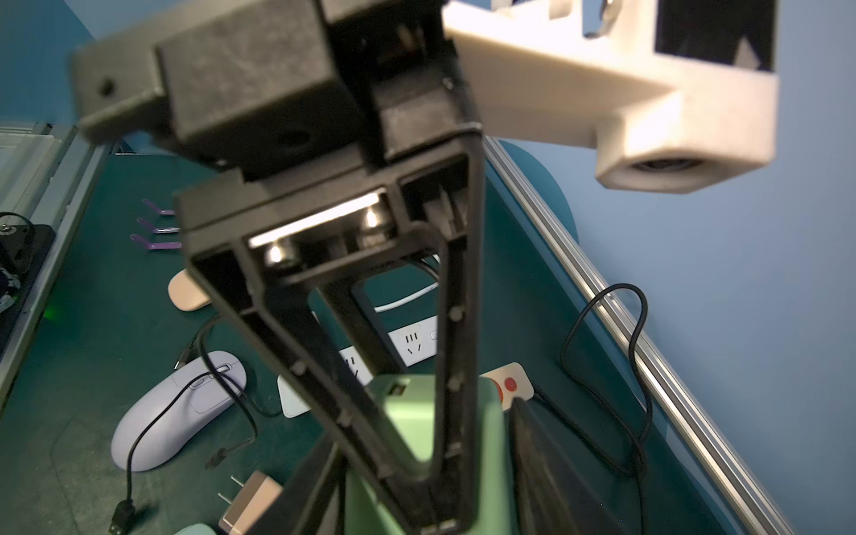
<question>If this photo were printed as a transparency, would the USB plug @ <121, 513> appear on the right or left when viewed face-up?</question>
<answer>left</answer>
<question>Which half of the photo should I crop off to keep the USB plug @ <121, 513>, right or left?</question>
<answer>right</answer>
